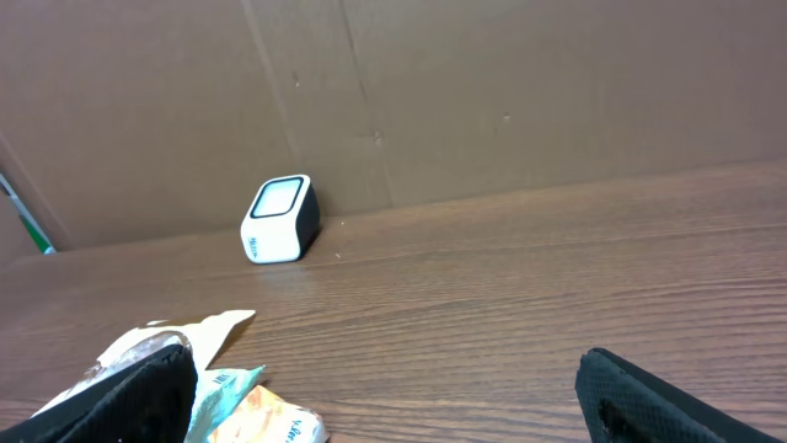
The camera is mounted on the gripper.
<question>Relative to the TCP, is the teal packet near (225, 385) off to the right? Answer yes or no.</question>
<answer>No</answer>
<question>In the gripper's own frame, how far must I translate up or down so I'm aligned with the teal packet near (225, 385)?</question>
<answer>Down by 198 mm</answer>
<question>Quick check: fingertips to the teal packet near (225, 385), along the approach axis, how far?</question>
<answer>Around 177 mm</answer>
